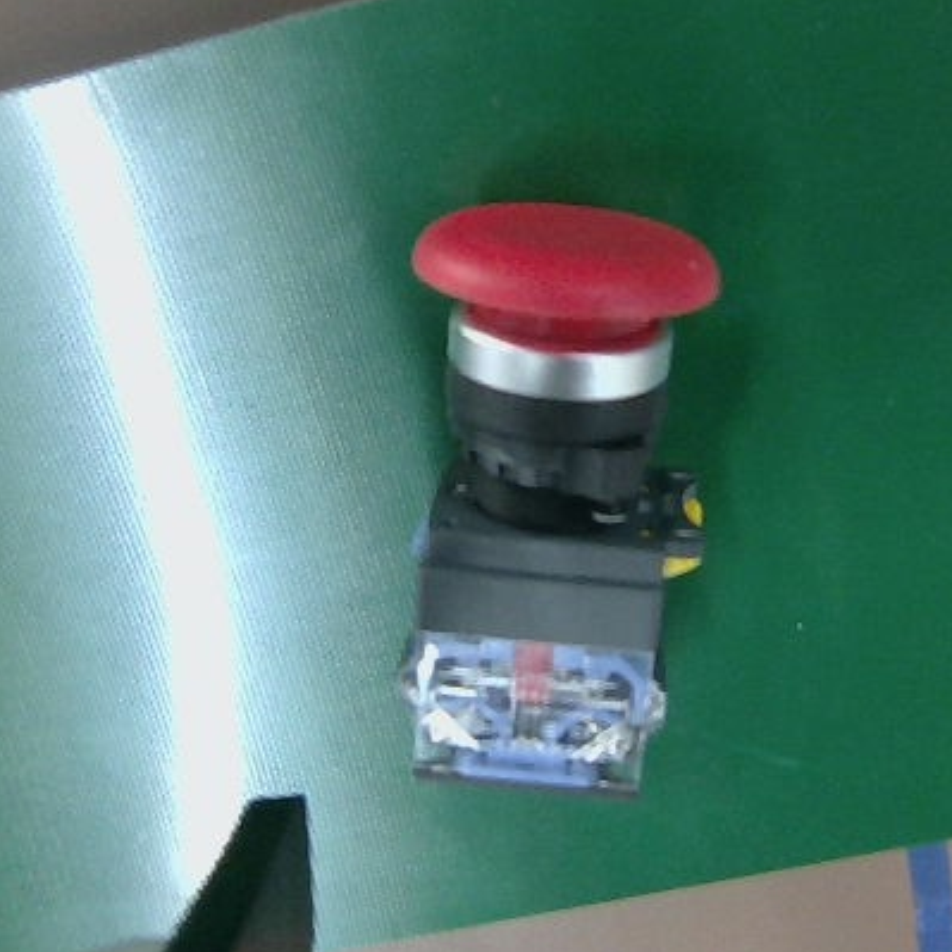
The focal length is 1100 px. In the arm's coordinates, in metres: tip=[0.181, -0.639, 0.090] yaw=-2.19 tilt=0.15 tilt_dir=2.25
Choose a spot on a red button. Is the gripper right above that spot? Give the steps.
Red button: at (549, 275)
Spot straight below the gripper: (638, 747)
Offset right in the image ~ -0.012 m
Offset up in the image ~ 0.080 m
Image right, in the arm's axes = (cos(yaw), sin(yaw)) = (cos(-2.19), sin(-2.19)) = (-0.580, -0.814)
Image up, in the arm's axes = (-sin(yaw), cos(yaw)) = (0.814, -0.580)
Move = offset right * image right + offset up * image up = -0.012 * (-0.580, -0.814) + 0.080 * (0.814, -0.580) = (0.072, -0.037) m
Target = tip + move = (0.181, -0.639) + (0.072, -0.037) = (0.253, -0.676) m
Distance to move = sqrt(0.072**2 + (-0.037)**2) = 0.081 m
Lined up (within 0.02 m)? 0.081 >= 0.02, so no
